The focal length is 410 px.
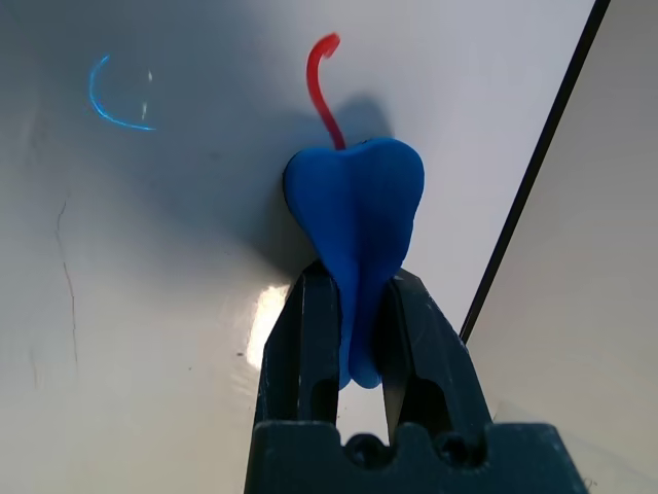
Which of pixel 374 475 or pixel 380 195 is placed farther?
pixel 380 195

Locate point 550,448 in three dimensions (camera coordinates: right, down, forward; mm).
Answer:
(36, 32, 63)

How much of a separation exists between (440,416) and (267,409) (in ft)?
0.109

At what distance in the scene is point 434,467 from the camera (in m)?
0.060

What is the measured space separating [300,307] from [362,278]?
2.3 cm

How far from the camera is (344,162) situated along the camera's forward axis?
10.2 centimetres

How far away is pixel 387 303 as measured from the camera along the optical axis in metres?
0.107

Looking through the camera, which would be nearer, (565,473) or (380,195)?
(565,473)

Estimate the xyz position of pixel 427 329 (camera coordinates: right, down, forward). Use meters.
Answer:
(0.023, 0.019, 0.091)

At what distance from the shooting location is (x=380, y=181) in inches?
4.06

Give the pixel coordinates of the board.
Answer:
[155,258]

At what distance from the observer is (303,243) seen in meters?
0.141

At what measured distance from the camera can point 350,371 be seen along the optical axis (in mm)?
118

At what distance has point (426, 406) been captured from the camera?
0.274 ft

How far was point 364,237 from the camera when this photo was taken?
0.107 meters
